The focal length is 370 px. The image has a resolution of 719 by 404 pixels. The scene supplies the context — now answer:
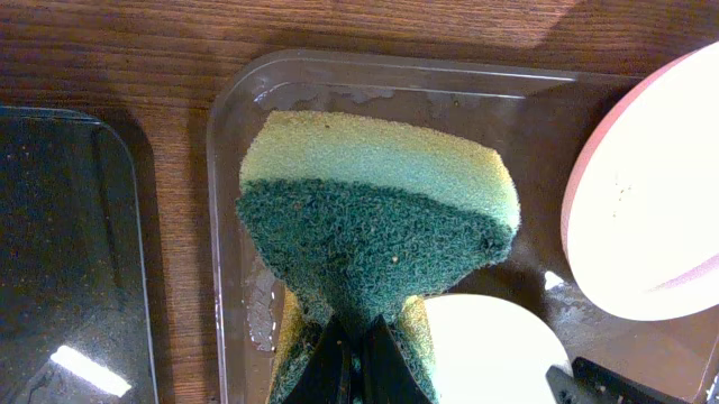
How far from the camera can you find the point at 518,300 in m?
0.26

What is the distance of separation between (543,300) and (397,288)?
0.732 ft

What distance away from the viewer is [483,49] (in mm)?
209

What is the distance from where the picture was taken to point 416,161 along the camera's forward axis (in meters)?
0.08

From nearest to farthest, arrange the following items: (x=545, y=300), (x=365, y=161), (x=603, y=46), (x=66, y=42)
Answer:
1. (x=365, y=161)
2. (x=66, y=42)
3. (x=603, y=46)
4. (x=545, y=300)

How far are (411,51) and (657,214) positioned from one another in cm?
20.7

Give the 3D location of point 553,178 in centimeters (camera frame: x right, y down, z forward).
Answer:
(12.6, -1.6, 23.8)

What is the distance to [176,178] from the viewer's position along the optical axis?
20.4 centimetres

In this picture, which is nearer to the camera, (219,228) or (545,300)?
(219,228)

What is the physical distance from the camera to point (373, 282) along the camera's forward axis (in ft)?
0.27

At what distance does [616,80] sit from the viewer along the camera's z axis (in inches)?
8.79

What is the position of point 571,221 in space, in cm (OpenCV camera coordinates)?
(12.8, 1.1, 22.1)

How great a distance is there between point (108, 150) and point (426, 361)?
194 mm

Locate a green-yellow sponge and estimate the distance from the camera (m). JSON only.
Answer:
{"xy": [371, 225], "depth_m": 0.079}

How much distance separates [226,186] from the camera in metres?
0.21

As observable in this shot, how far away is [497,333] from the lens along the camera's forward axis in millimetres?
249

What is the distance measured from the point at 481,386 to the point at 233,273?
0.19 meters

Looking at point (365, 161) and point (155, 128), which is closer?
point (365, 161)
